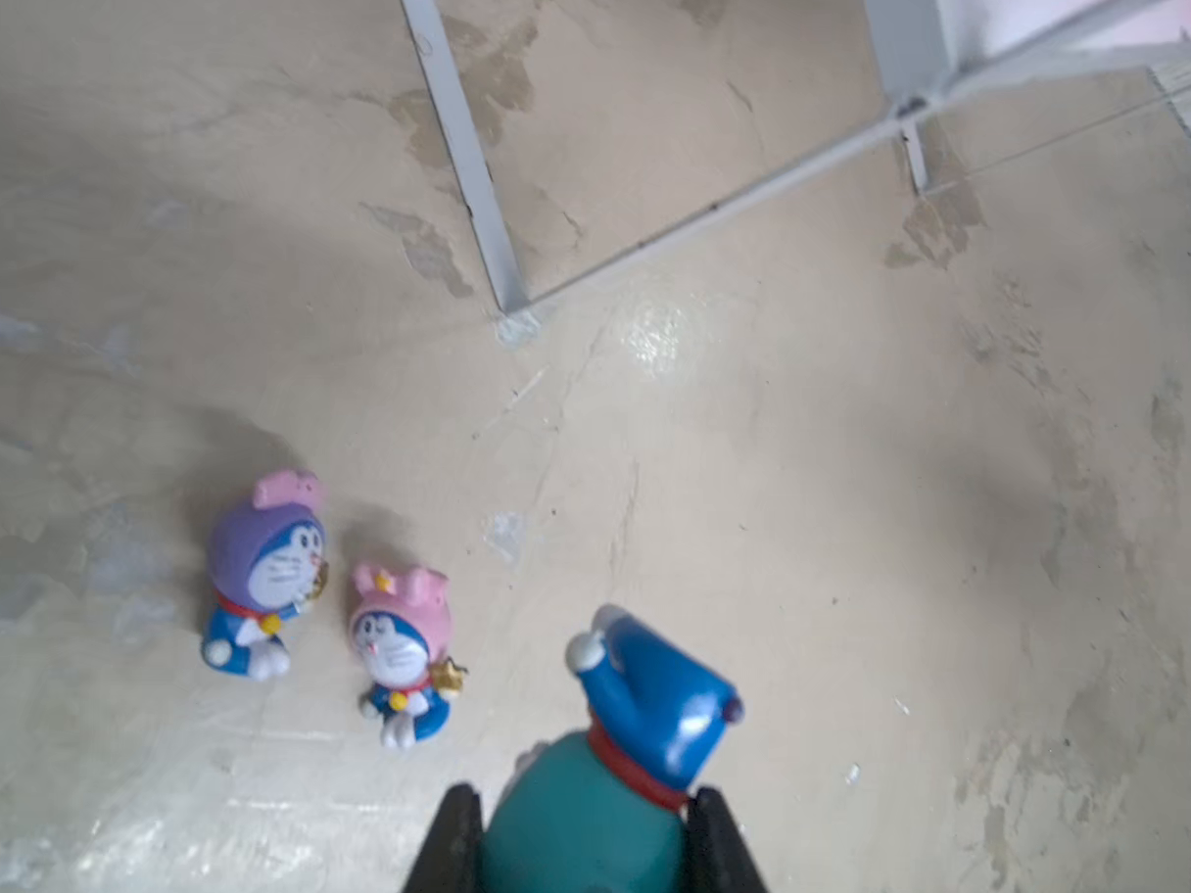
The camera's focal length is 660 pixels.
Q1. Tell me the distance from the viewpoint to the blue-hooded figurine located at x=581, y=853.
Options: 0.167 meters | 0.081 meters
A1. 0.081 meters

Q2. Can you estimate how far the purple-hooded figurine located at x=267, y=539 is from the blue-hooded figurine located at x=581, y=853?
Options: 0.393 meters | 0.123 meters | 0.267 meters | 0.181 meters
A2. 0.123 meters

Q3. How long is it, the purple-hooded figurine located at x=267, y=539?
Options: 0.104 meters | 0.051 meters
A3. 0.051 meters

